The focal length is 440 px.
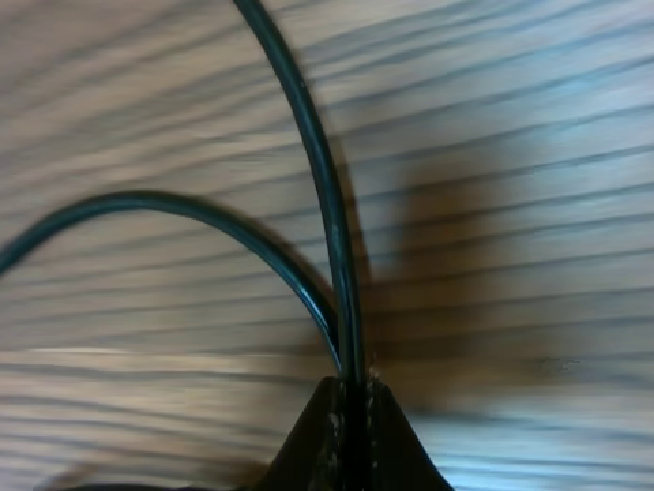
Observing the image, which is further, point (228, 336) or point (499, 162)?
point (228, 336)

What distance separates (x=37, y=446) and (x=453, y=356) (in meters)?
0.124

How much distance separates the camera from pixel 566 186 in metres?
0.089

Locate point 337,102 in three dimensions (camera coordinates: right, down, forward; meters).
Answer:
(0.002, -0.032, 0.100)

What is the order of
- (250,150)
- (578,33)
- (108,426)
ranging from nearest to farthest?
(578,33) < (250,150) < (108,426)

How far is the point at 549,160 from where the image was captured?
8.9cm

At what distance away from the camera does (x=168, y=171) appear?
0.113 meters

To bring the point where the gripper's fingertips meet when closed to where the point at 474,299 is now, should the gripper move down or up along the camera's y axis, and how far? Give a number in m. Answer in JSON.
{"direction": "up", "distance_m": 0.022}

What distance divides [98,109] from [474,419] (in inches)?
4.72

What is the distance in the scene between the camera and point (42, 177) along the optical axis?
124 millimetres

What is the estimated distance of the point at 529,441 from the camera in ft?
0.317

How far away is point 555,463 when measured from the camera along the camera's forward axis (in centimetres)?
9.6

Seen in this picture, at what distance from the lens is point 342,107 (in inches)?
3.92

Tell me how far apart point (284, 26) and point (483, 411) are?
0.099m

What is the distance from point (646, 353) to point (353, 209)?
70 millimetres

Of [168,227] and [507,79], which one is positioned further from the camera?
[168,227]

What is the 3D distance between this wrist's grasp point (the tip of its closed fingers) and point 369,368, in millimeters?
11

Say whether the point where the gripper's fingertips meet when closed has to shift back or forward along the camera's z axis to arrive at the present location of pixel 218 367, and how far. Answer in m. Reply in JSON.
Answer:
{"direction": "forward", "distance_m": 0.021}

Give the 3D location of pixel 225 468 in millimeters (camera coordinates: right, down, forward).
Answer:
(-27, 59, 119)

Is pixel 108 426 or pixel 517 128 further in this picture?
pixel 108 426

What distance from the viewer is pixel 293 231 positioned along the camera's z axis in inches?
4.18

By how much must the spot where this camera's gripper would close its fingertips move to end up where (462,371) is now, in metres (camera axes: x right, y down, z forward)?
(0.024, -0.005, 0.004)

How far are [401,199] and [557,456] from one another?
0.222ft

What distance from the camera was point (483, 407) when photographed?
9.9cm

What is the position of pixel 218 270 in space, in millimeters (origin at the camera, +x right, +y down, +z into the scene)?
(-27, 6, 113)

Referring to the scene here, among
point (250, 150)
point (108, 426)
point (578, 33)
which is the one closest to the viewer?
point (578, 33)
